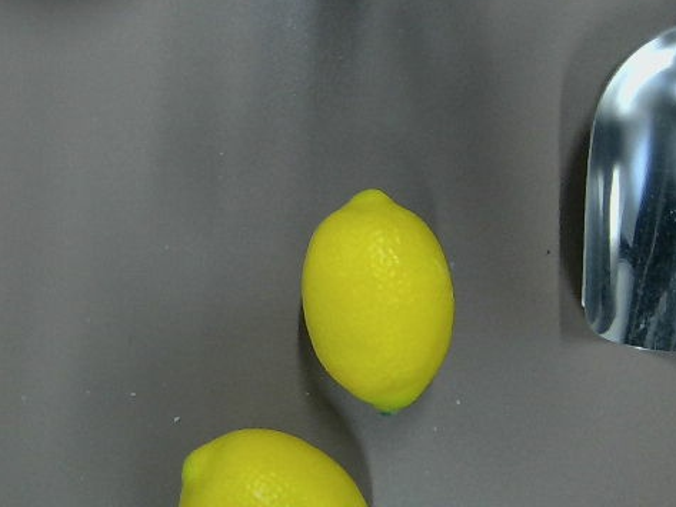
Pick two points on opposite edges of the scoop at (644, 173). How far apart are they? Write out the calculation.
Actual size: about 13.8 cm
Opposite edges: (644, 46), (644, 347)
Apparent size = 347 - 46 = 301 px
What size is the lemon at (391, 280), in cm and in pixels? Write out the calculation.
Actual size: about 7.2 cm
Opposite edges: (326, 368), (429, 230)
Apparent size = sqrt((429 - 326)^2 + (368 - 230)^2) = 172 px
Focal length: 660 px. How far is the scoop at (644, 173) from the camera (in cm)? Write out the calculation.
Depth = focal length * actual size / apparent size = 660 * 13.8 / 301 = 30.3 cm
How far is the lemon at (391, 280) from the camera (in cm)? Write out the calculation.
Depth = focal length * actual size / apparent size = 660 * 7.2 / 172 = 27.6 cm
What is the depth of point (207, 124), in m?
0.341
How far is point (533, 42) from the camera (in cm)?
33.4
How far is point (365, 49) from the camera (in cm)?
34.0
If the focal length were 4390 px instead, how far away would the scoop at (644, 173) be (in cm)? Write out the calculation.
Depth = focal length * actual size / apparent size = 4390 * 13.8 / 301 = 201.3 cm
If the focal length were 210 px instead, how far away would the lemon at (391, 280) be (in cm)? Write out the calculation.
Depth = focal length * actual size / apparent size = 210 * 7.2 / 172 = 8.8 cm
